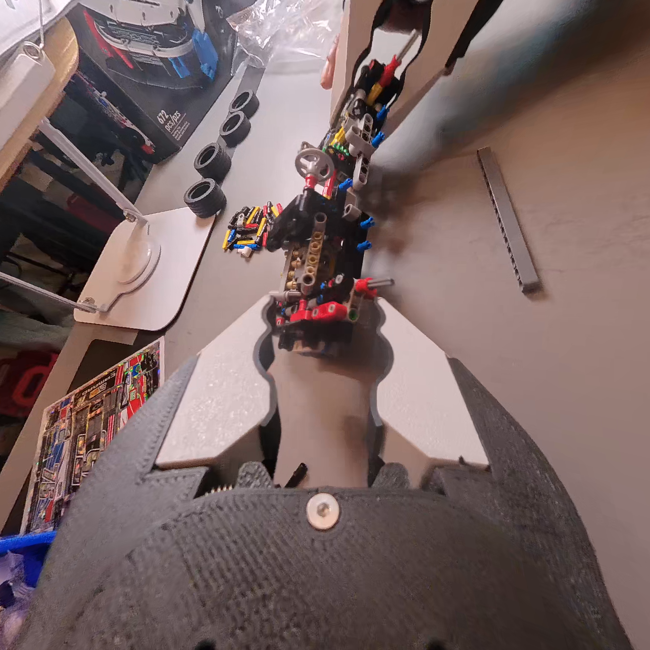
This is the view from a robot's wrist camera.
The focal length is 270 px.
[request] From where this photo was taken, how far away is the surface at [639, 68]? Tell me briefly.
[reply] I'd estimate 7.1 in.
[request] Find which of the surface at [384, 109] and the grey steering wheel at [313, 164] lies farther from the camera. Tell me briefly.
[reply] The surface at [384, 109] is further away.
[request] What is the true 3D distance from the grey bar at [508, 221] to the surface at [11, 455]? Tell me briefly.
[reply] About 22.4 in apart.
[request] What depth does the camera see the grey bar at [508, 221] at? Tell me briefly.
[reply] 6.9 in, roughly.
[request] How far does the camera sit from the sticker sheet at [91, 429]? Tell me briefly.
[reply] I'd say 11.3 in.
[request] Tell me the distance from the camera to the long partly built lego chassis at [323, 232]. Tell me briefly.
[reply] Around 6.4 in.
